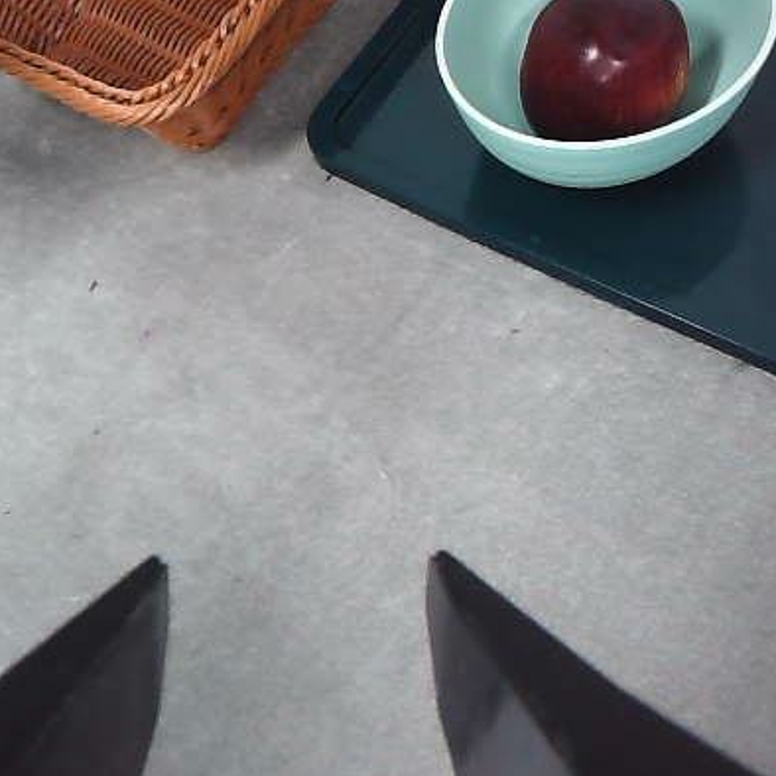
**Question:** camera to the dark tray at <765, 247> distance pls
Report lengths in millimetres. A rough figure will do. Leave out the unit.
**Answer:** 330

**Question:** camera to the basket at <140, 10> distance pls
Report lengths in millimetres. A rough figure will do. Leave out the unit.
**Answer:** 486

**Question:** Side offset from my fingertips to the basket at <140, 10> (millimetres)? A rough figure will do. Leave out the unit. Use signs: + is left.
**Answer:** 83

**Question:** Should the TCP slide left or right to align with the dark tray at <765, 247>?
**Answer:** right

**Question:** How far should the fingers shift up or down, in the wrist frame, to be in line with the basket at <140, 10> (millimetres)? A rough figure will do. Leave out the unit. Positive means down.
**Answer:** -80

